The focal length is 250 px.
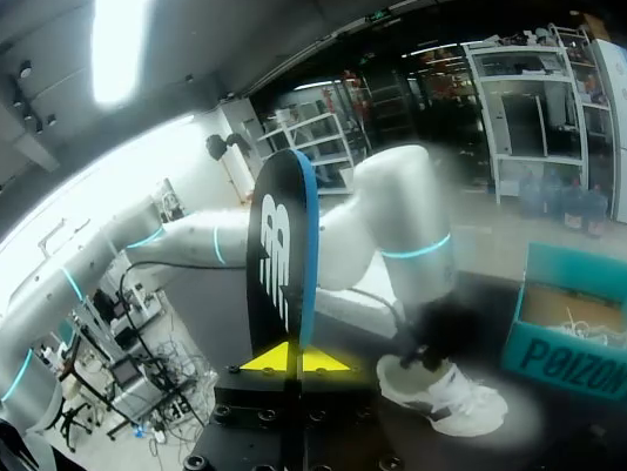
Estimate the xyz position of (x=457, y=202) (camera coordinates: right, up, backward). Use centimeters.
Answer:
(176.4, 42.5, -266.1)

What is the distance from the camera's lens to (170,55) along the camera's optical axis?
8.346 ft

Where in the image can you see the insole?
[280,262]

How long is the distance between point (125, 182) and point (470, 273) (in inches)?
185.91

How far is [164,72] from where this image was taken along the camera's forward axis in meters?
2.934

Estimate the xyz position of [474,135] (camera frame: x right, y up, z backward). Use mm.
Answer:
(2683, 1685, -3234)

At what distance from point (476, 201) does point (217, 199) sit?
4341mm

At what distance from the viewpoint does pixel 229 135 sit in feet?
14.986

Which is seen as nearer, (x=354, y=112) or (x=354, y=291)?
(x=354, y=291)

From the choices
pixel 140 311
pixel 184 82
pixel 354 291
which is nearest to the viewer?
pixel 354 291

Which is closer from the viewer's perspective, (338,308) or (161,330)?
(338,308)

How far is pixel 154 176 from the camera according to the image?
12.121 ft

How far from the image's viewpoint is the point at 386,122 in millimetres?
4833

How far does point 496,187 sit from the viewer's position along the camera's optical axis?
87.72 inches

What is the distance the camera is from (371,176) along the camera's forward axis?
0.264 metres

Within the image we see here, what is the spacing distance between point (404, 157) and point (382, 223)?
79 millimetres

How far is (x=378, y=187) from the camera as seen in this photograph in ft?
0.859

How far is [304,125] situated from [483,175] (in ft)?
10.094
